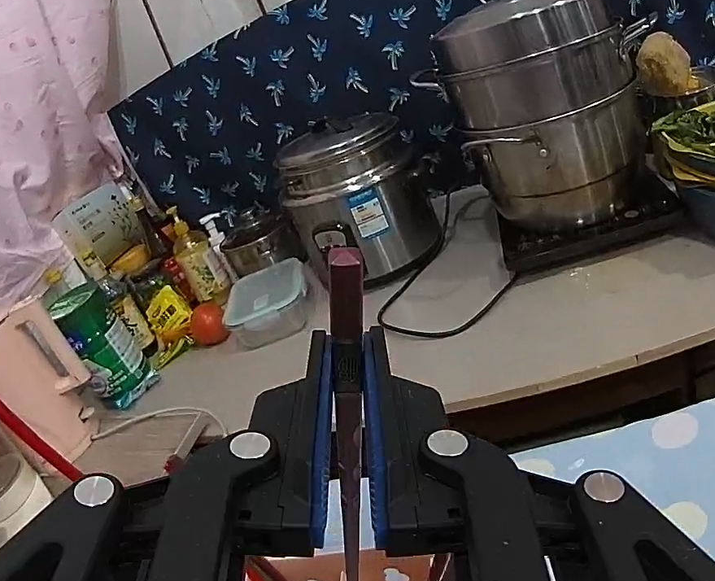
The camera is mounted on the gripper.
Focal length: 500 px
1. Tell me how far into the scene the surface at <311, 286> sits, measured from the camera.
38.1 inches.
2. Determine the distance from the surface at <329, 116> to the surface at <128, 454>.
30.1 inches.
3. what's the real distance the surface at <263, 342> to the surface at <311, 286>
6.8 inches.
4. For this image, determine the depth of the surface at <128, 454>.
25.4 inches.
5. For this image, is the surface at <329, 116> less than 95 inches away from the camera?
Yes.
6. Could you work out the distance between the surface at <108, 15> and the surface at <481, 58>?
39.2 inches.
7. Please report the distance between the lens and the surface at <263, 342>.
33.3 inches.
